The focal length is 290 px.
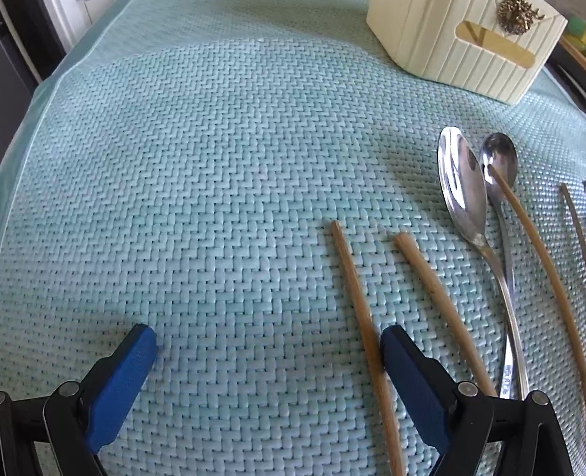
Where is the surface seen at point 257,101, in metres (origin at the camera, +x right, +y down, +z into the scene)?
(-0.021, -0.087, 0.169)

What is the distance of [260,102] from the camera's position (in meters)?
0.169

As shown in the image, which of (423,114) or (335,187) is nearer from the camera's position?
(335,187)

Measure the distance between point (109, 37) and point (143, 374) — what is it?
33.3 centimetres

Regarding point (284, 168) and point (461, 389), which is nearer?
point (461, 389)

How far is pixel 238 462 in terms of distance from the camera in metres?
0.089

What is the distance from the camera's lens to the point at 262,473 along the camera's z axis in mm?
88

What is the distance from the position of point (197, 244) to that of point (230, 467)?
0.325ft

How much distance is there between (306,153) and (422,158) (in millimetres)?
73

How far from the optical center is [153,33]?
0.700 feet

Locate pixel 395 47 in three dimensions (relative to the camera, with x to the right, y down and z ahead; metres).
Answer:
(0.090, -0.159, 0.196)

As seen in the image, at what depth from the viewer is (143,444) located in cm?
8.7

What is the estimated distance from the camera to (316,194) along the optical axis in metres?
0.143

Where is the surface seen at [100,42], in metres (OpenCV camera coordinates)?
(-0.203, -0.219, 0.212)

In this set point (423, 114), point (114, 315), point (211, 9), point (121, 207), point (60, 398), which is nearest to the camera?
point (60, 398)

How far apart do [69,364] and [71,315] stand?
0.079 ft

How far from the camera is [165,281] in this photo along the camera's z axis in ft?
0.389

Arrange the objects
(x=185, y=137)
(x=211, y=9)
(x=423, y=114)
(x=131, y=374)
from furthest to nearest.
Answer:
(x=211, y=9)
(x=423, y=114)
(x=185, y=137)
(x=131, y=374)

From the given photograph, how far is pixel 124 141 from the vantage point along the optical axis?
0.491ft

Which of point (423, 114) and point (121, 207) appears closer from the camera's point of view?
point (121, 207)

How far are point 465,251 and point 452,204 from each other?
0.086ft

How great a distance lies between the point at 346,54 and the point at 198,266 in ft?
0.656

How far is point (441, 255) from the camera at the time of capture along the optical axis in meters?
0.135
